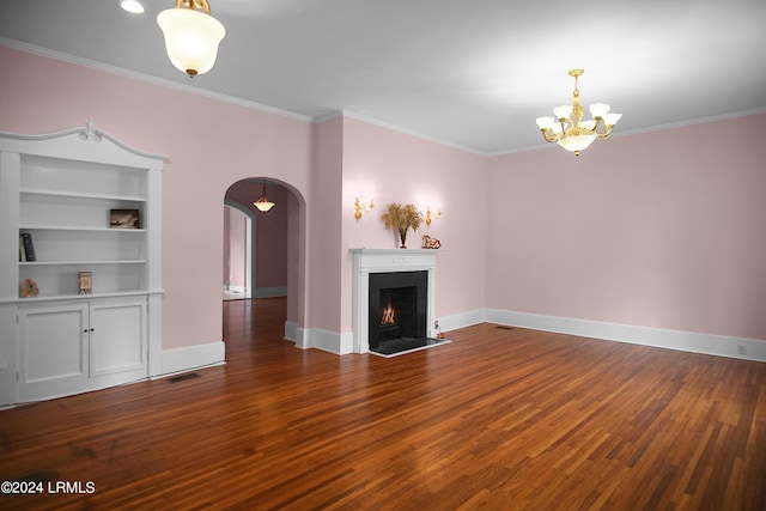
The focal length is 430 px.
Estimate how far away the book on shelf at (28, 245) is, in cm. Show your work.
Edges: (28, 232), (28, 261)
True size ~ 25.6 cm
Apparent size = 261 - 232 = 29 px
Distance from the camera = focal length * true size / apparent size = 430 * 25.6 / 29 = 379.6 cm
